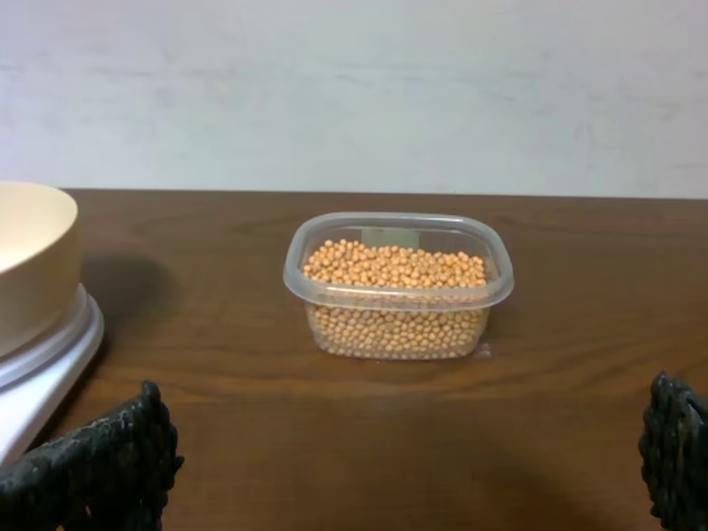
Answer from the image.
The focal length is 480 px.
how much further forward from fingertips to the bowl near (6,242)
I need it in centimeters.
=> Close to 24.8 cm.
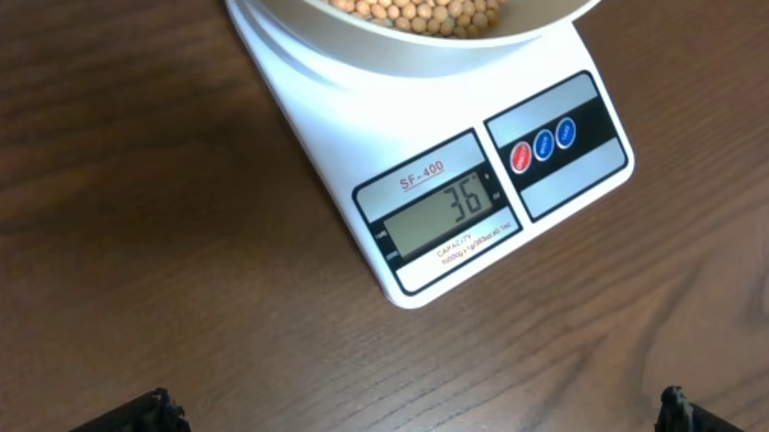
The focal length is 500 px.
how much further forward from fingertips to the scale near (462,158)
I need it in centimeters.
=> Close to 15.7 cm.
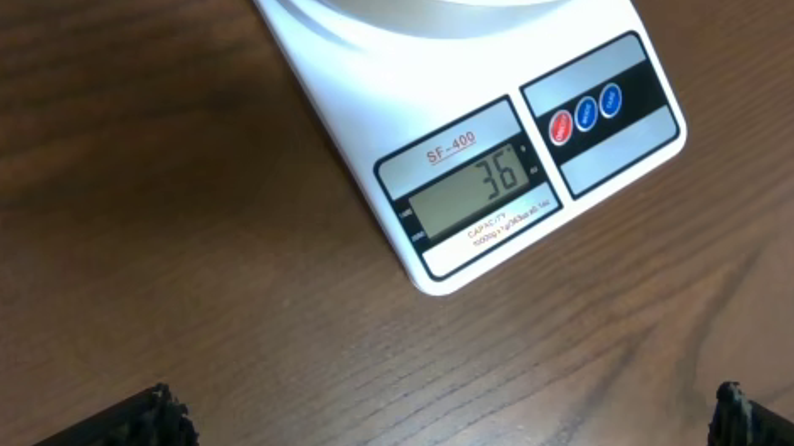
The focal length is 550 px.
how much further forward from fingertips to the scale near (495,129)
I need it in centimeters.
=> Close to 15.7 cm.
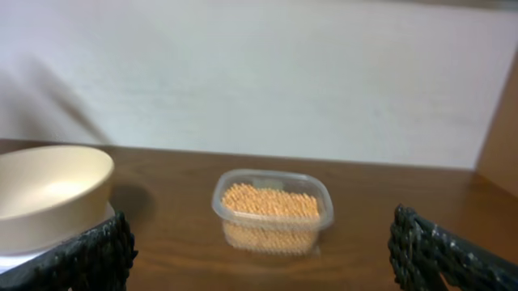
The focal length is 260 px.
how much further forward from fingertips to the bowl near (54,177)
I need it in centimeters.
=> Close to 24.6 cm.
